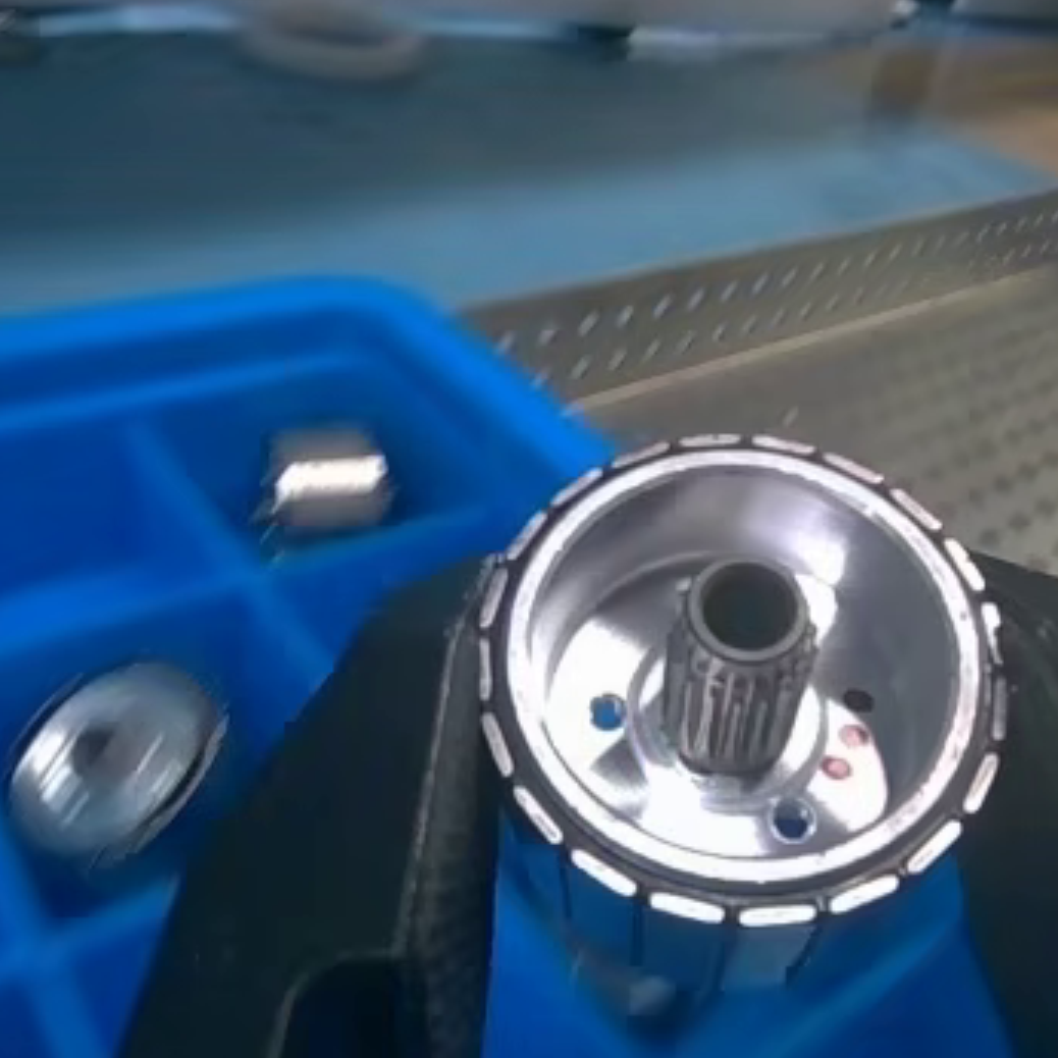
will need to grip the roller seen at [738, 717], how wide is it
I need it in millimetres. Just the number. 34
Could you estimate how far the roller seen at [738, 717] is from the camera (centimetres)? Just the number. 8.0
